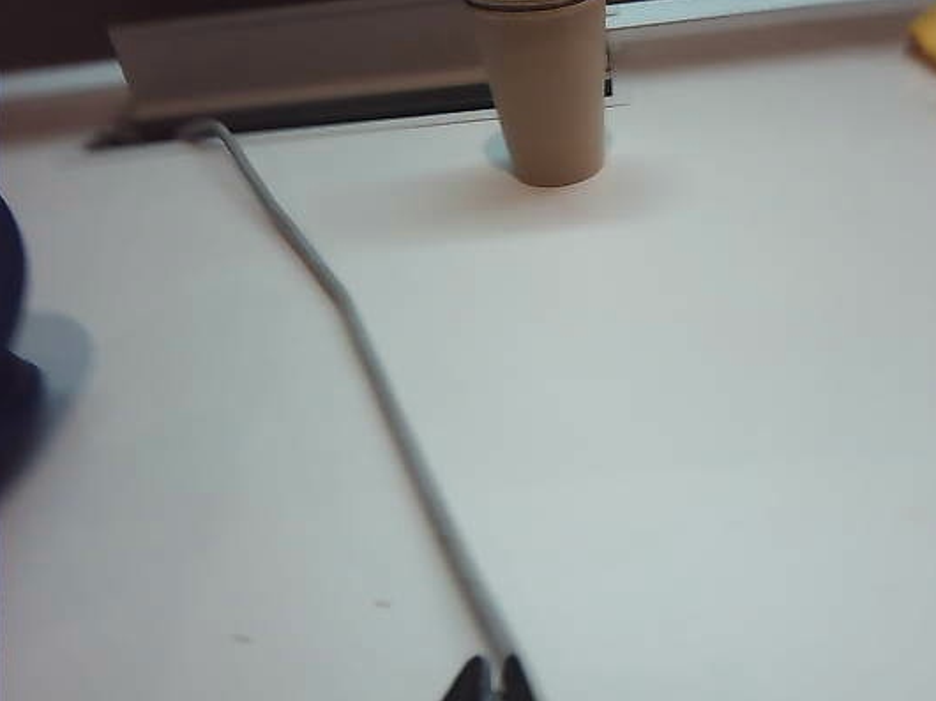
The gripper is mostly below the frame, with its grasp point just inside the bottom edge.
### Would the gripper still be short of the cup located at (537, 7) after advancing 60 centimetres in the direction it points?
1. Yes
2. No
2. No

